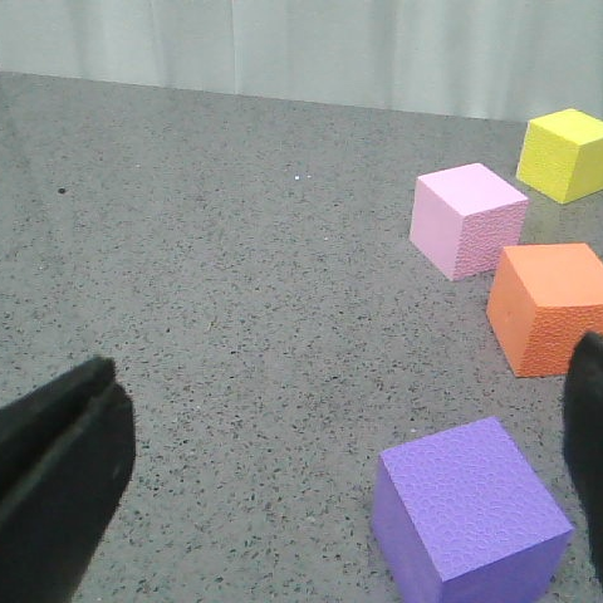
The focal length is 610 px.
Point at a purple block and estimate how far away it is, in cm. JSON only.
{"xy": [469, 526], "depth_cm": 24.5}
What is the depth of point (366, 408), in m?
0.365
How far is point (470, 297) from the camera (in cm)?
45.4
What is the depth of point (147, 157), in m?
0.596
